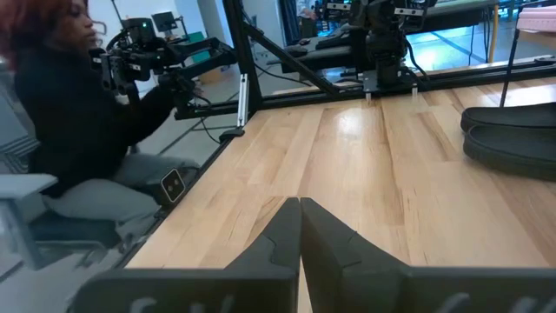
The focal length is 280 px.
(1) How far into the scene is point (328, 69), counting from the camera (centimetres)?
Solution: About 107.6cm from the camera.
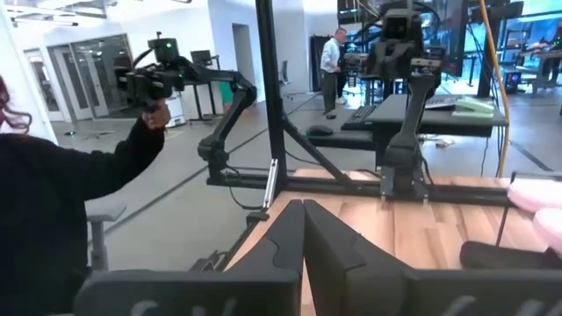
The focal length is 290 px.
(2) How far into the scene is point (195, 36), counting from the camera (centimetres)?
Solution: About 519.3cm from the camera.
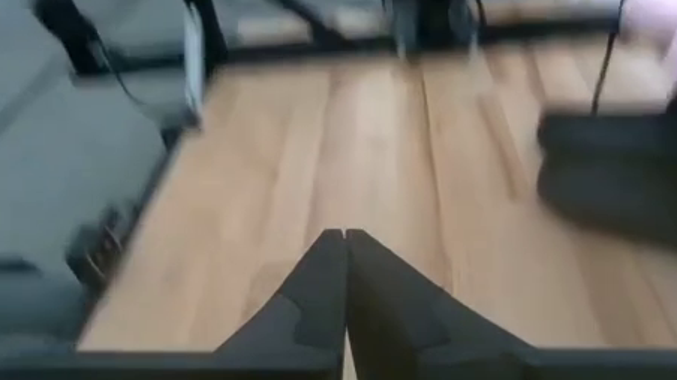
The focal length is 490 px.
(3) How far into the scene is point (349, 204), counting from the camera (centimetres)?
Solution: About 53.2cm from the camera.
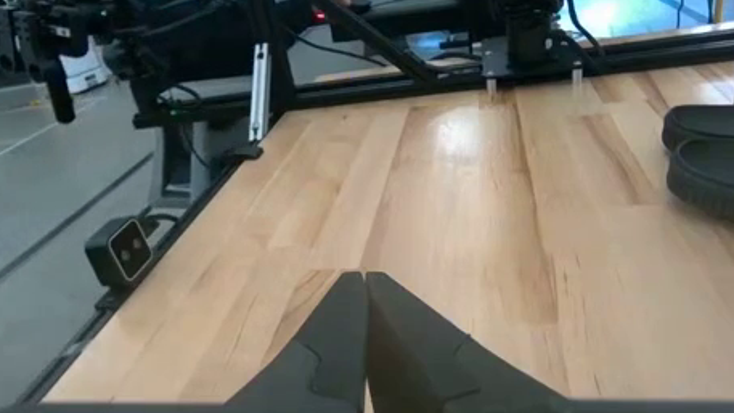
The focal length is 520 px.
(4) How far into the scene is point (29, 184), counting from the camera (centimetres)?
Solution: About 299.4cm from the camera.
